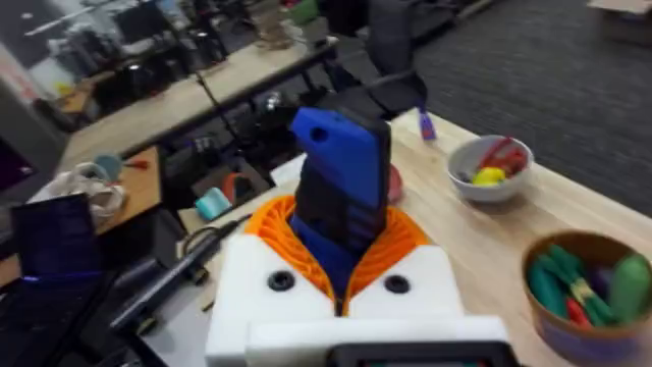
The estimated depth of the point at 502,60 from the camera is 2.66 metres.
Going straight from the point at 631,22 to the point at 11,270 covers 3.61 metres.
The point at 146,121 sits 2.09 metres from the camera.
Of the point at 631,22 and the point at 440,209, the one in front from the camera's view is the point at 440,209.
